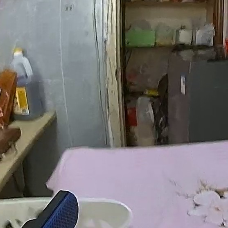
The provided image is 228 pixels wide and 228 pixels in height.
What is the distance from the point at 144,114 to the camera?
1859mm

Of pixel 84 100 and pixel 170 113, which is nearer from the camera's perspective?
pixel 84 100

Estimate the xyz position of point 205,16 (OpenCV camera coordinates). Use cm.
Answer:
(77.8, -89.8, 204.8)

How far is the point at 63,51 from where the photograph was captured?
2.915 feet

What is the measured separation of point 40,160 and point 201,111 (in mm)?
845

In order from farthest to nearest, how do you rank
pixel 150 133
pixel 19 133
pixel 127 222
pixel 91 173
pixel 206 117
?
pixel 150 133, pixel 206 117, pixel 19 133, pixel 91 173, pixel 127 222

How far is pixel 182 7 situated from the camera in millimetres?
2041

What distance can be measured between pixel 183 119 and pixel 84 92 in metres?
0.71

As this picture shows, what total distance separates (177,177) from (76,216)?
16.52 inches

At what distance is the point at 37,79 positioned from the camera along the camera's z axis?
2.896 ft

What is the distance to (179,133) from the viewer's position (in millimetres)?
1514

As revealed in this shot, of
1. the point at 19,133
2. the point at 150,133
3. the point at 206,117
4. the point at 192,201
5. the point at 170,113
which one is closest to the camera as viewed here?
the point at 192,201

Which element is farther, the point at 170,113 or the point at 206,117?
the point at 170,113

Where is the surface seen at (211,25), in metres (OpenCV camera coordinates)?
(0.781, -0.747, 1.895)

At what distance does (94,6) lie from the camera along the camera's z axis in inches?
32.79

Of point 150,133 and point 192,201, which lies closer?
point 192,201

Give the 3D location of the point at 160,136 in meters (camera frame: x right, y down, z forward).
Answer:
(0.368, 0.182, 1.970)

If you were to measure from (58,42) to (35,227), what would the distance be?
2.837 ft

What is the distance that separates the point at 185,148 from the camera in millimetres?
586

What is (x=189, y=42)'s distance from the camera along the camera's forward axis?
2.00 metres

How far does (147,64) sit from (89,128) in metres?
1.31

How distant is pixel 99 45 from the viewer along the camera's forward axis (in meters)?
0.88

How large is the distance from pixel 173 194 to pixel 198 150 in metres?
0.17
